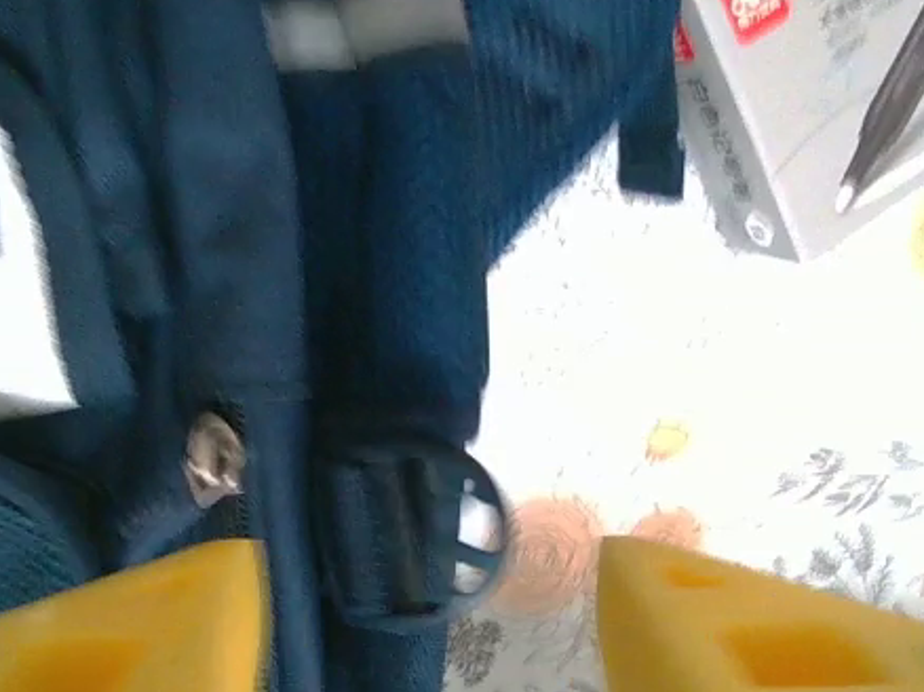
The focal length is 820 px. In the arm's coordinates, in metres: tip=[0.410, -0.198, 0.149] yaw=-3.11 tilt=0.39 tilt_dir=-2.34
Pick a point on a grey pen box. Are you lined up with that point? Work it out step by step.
Grey pen box: at (849, 20)
Where the gripper would land: (317, 380)
Error right in the picture ≈ 0.138 m
Error up in the picture ≈ 0.075 m
Picture right, in the arm's axes = (cos(yaw), sin(yaw)) = (cos(-3.11), sin(-3.11)) = (-1.000, -0.032)
Picture up, in the arm's axes = (-sin(yaw), cos(yaw)) = (0.032, -1.000)
Move = error right × picture right + error up × picture up = 0.138 × (-1.000, -0.032) + 0.075 × (0.032, -1.000) = (-0.136, -0.079) m
New position = tip + move = (0.410, -0.198) + (-0.136, -0.079) = (0.274, -0.277) m
Length of the move = √((-0.136)² + (-0.079)²) = 0.157 m
Lined up (within 0.02 m)? 0.157 ≥ 0.02, so no
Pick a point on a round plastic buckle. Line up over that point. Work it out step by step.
Round plastic buckle: at (410, 532)
Where the gripper would land: (317, 380)
Error right in the picture ≈ 0.014 m
Error up in the picture ≈ -0.027 m
Picture right, in the arm's axes = (cos(yaw), sin(yaw)) = (cos(-3.11), sin(-3.11)) = (-1.000, -0.032)
Picture up, in the arm's axes = (-sin(yaw), cos(yaw)) = (0.032, -1.000)
Move = error right × picture right + error up × picture up = 0.014 × (-1.000, -0.032) + (-0.027) × (0.032, -1.000) = (-0.015, 0.027) m
New position = tip + move = (0.410, -0.198) + (-0.015, 0.027) = (0.395, -0.171) m
Length of the move = √((-0.015)² + 0.027²) = 0.031 m
Lined up already (within 0.02 m)? 0.031 ≥ 0.02, so no
